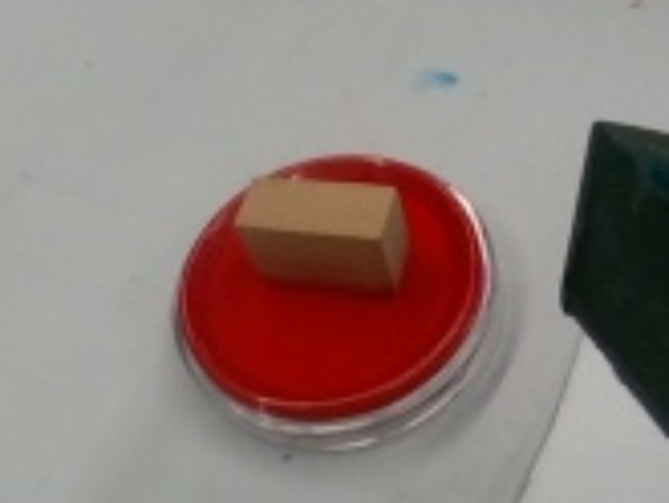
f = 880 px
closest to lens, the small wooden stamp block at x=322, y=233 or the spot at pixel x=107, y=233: small wooden stamp block at x=322, y=233
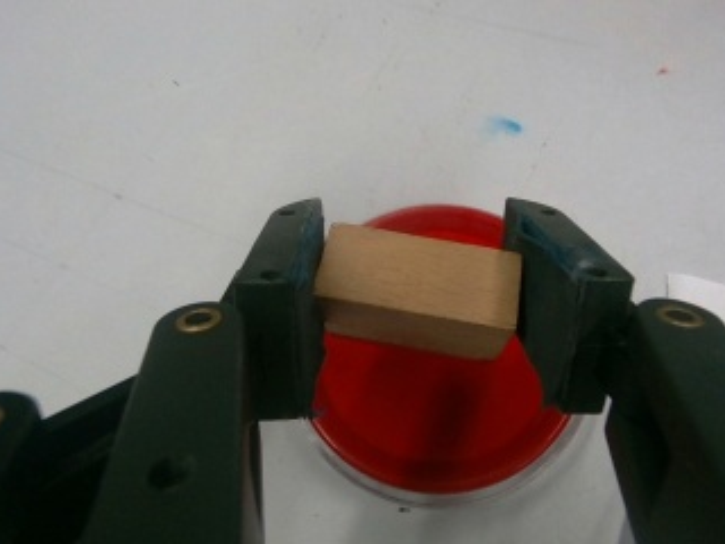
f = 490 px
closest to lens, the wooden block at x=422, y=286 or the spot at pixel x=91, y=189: wooden block at x=422, y=286
